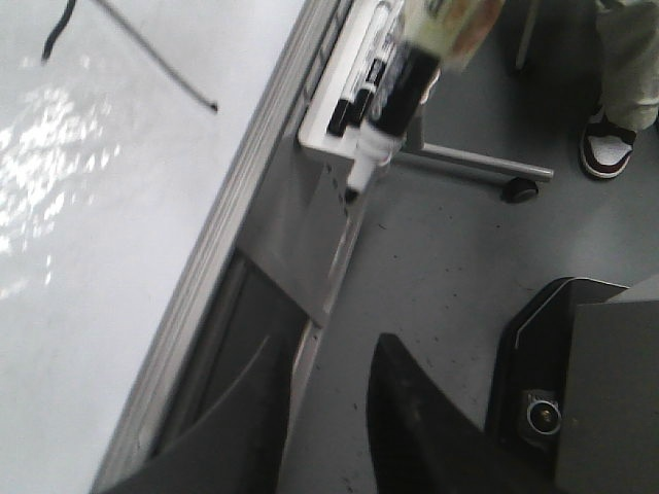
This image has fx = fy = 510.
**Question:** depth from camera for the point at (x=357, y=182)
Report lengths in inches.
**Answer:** approximately 7.1 inches

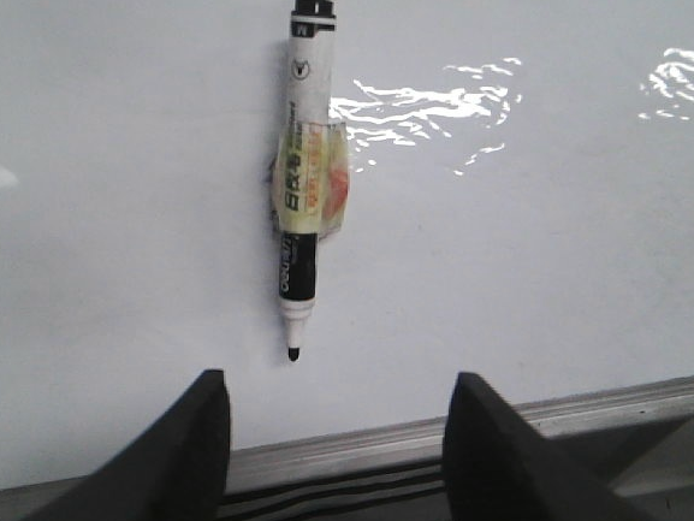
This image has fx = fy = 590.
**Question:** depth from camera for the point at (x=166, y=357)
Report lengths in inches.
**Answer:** approximately 9.9 inches

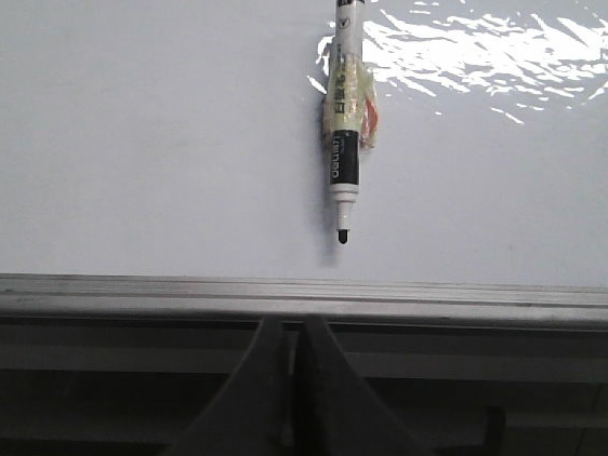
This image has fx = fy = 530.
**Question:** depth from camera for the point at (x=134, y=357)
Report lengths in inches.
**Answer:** approximately 11.1 inches

